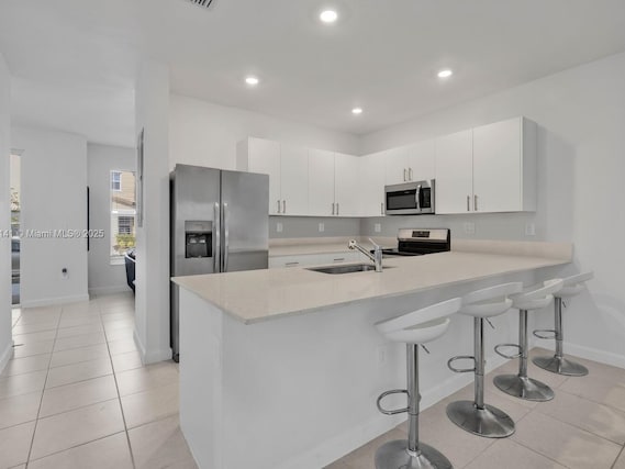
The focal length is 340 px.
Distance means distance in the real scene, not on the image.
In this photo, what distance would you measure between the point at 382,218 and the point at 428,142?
134 cm

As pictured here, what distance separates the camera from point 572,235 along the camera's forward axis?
305 centimetres

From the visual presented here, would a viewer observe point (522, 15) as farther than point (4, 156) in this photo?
No

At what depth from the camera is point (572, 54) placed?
110 inches

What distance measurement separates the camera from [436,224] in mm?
4104

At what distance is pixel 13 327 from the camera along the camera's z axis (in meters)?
4.07

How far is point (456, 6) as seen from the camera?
218 cm

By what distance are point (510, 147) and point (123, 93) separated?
4020 millimetres

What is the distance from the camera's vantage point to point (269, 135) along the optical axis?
14.2ft

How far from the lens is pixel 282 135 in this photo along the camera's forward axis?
4458 millimetres

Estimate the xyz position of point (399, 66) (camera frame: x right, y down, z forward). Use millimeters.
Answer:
(770, -1488, 2991)

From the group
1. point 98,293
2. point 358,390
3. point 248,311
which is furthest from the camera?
point 98,293

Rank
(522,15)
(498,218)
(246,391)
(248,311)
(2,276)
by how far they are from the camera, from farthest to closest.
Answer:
(498,218) > (2,276) > (522,15) > (246,391) > (248,311)

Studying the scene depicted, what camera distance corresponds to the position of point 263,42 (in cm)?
262

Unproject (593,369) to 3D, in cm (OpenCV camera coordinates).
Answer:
(235, 113, 280)

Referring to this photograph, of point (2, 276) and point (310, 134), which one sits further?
point (310, 134)

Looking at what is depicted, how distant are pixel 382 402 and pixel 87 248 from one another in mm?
5473

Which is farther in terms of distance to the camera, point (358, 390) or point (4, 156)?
point (4, 156)

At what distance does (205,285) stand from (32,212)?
5.00m

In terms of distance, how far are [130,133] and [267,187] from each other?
324 centimetres

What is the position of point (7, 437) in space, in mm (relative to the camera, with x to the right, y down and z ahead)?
(-1736, 1156, 1947)

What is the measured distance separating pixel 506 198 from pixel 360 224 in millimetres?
2350

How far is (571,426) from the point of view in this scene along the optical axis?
2.01 m
